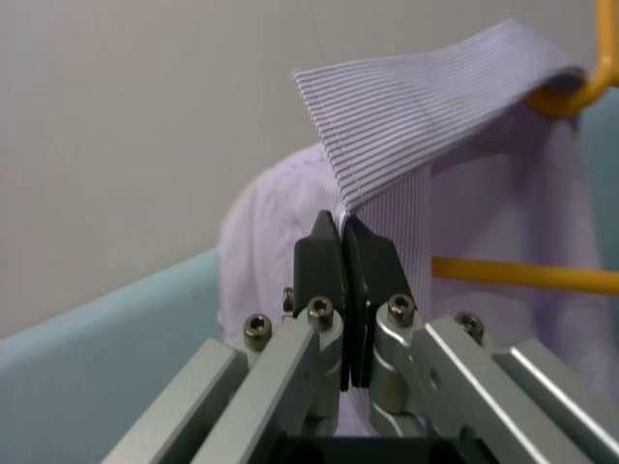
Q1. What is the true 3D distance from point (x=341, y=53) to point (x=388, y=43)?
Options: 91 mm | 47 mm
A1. 91 mm

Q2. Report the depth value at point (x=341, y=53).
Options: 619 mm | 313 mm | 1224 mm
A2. 619 mm

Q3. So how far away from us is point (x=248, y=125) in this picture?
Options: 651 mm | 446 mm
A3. 651 mm

